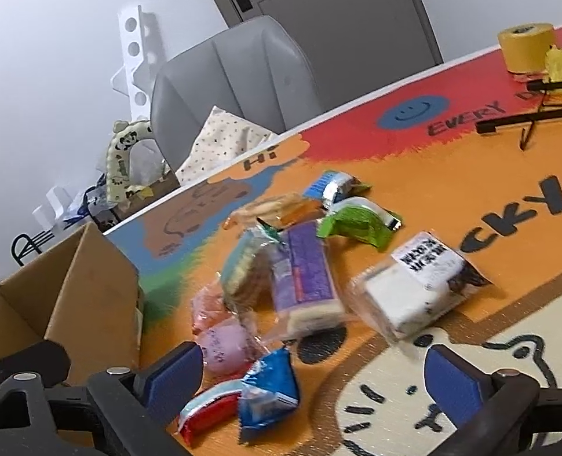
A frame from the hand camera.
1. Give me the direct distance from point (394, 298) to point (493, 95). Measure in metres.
0.337 m.
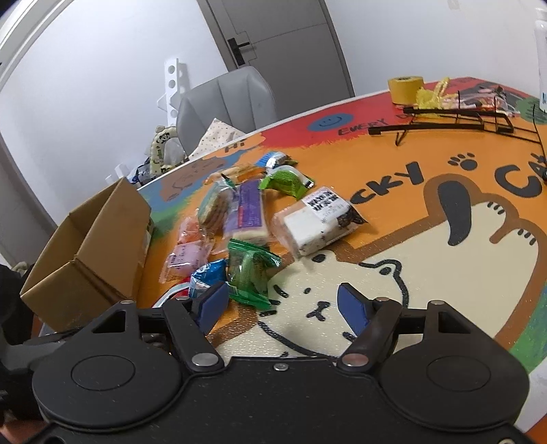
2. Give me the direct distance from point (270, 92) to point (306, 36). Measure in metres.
1.103 m.
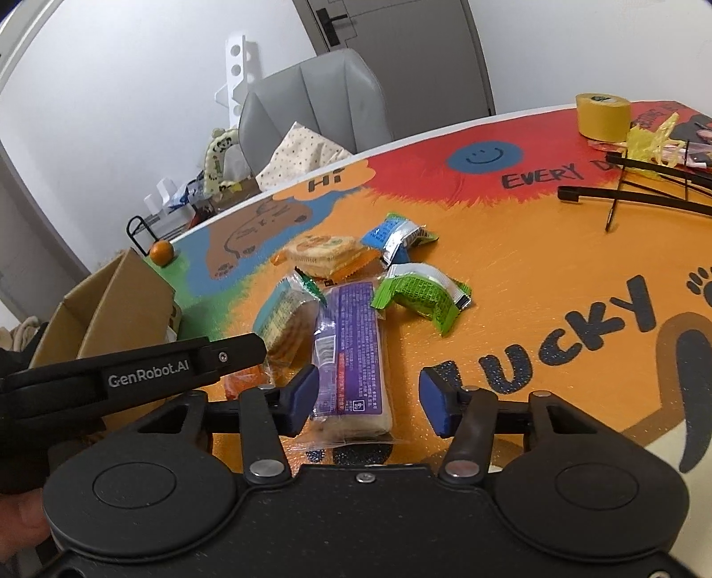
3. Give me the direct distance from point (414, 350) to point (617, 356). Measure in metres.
0.133 m.
